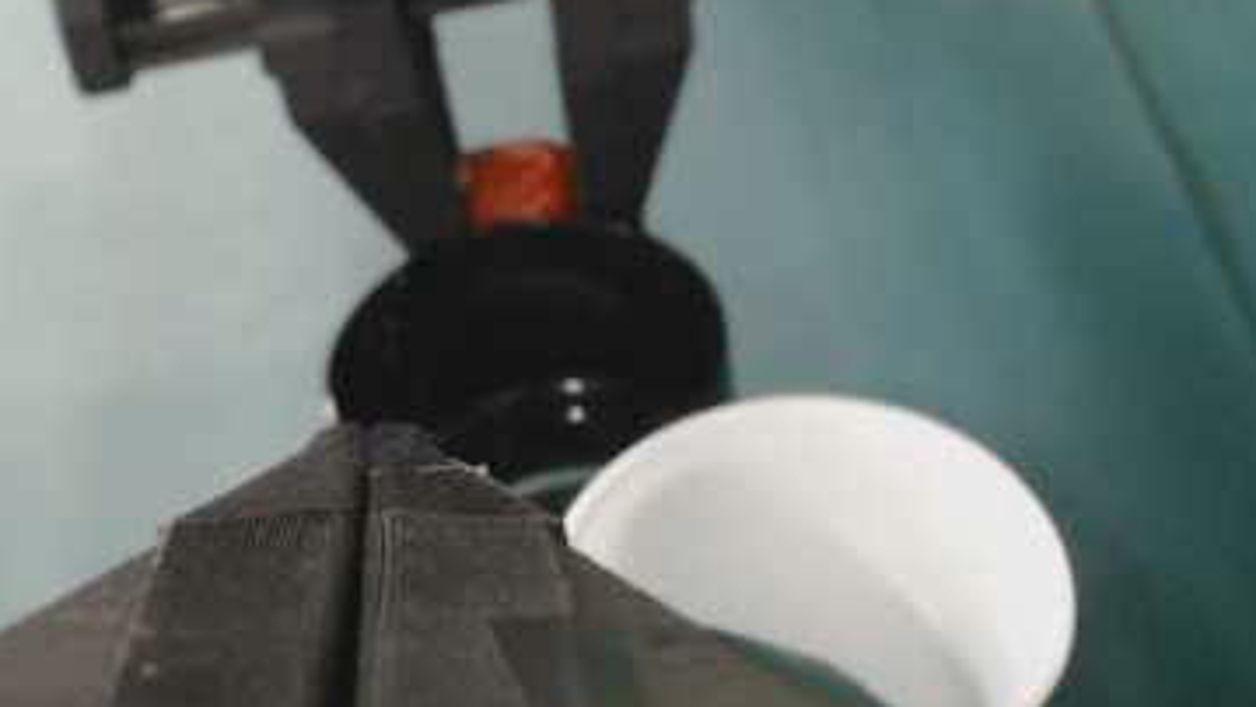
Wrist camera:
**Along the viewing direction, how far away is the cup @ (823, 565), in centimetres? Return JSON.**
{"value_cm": 38}

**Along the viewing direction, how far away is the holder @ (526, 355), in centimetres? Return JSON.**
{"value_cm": 44}

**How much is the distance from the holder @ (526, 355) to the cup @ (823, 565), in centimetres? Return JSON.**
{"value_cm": 9}

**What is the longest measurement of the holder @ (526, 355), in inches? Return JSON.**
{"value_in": 3}

